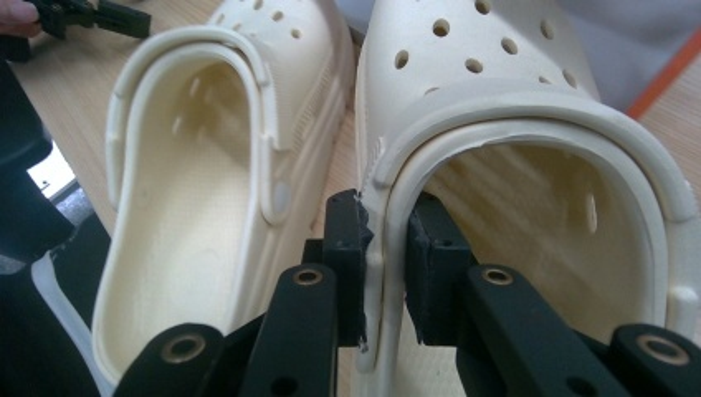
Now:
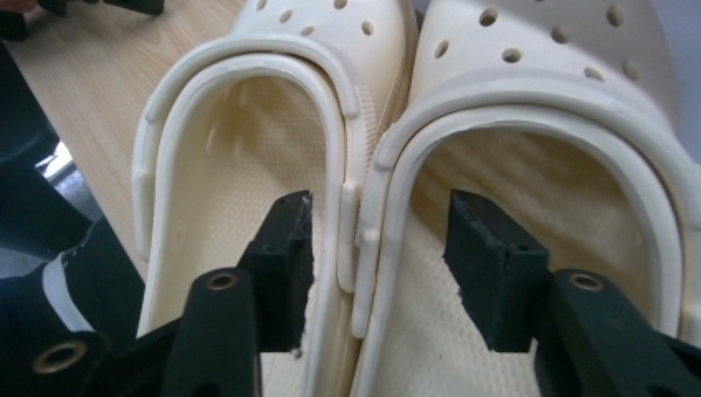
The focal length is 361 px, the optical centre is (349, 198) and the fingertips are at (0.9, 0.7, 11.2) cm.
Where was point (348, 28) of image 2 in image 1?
[281, 34]
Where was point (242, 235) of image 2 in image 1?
[200, 200]
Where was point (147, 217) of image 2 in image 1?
[118, 174]
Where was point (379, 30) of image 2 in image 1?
[306, 35]
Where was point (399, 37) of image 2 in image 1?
[325, 41]
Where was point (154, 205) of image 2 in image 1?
[124, 165]
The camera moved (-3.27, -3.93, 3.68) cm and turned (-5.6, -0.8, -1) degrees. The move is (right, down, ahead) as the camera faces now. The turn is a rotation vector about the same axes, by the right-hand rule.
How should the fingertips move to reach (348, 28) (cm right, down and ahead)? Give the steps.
Match in image 1: (281, 34)
Lens distortion: small
With the camera's turn undone = (281, 34) rotated by (5.6, 0.8, 1) degrees = (286, -11)
Shift in x = 286 - 348 = -62 px
Pixels from centre = 286 - 349 = -63 px
Depth = (focal length · move right - pixels from centre · move ahead) / shift = (361 · (-3.27) - (-63) · 3.68) / (-62) = (-1180.47 - (-231.84)) / (-62) = -948.63 / (-62) = 15.3 cm
Right of the camera = (x - centre x) · depth / focal length = (348 - 349) · 15.3 / 361 = 0.0 cm
Down from the camera = (y - centre y) · depth / focal length = (28 - 198) · 15.3 / 361 = -7.2 cm
Offset = (right, down, depth) - fingertips = (0.0, -7.2, 15.3) - (0.9, 0.7, 11.2) = (-0.9, -7.9, 4.1) cm
Between the fingers? no
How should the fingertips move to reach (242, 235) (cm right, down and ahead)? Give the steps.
Match in image 1: (200, 200)
Lens distortion: small
With the camera's turn undone = (200, 200) rotated by (5.6, 0.8, 1) degrees = (205, 162)
Shift in y = 162 - 235 = -73 px
Pixels from centre = 162 - 198 = -36 px
Depth = (focal length · move down - pixels from centre · move ahead) / shift = (361 · (-3.93) - (-36) · 3.68) / (-73) = (-1418.73 - (-132.48)) / (-73) = -1286.25 / (-73) = 17.6 cm
Right of the camera = (x - centre x) · depth / focal length = (242 - 349) · 17.6 / 361 = -5.2 cm
Down from the camera = (y - centre y) · depth / focal length = (235 - 198) · 17.6 / 361 = 1.8 cm
Offset = (right, down, depth) - fingertips = (-5.2, 1.8, 17.6) - (0.9, 0.7, 11.2) = (-6.1, 1.1, 6.4) cm
Between the fingers? no
